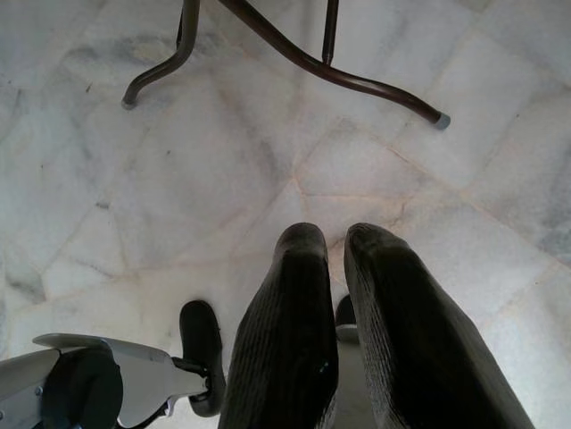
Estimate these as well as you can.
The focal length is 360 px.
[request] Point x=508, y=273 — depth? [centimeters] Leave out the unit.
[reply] 57.9
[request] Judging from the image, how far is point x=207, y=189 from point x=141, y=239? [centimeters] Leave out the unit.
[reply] 16.9
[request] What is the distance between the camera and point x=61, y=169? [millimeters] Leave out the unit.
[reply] 802
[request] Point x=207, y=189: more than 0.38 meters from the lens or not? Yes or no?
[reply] yes
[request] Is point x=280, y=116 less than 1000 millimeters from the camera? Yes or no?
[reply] yes
